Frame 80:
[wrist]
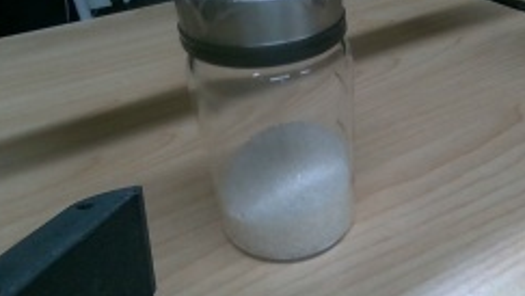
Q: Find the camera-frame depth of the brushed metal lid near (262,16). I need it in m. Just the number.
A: 0.112
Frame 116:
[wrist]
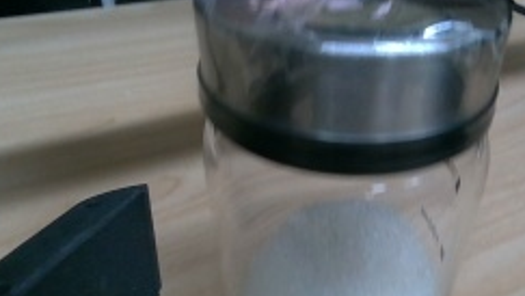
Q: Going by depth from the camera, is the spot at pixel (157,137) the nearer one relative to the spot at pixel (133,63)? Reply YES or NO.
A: YES
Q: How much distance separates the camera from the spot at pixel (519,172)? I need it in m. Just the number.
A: 0.140
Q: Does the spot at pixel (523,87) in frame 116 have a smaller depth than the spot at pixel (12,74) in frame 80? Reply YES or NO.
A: YES
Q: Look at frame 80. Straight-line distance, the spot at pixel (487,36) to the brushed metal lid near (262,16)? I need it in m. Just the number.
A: 0.204
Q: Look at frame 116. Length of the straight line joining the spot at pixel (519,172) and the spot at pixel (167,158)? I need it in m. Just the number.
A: 0.112
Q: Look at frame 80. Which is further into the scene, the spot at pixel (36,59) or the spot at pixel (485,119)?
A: spot at pixel (36,59)
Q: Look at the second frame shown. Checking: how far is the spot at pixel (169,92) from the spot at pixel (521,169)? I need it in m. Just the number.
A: 0.131
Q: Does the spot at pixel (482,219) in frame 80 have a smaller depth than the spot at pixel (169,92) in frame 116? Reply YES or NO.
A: YES
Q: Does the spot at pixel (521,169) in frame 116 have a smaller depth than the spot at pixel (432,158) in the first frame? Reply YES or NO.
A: YES
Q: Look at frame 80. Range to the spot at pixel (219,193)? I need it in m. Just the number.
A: 0.144
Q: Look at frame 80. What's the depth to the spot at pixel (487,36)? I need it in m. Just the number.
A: 0.264
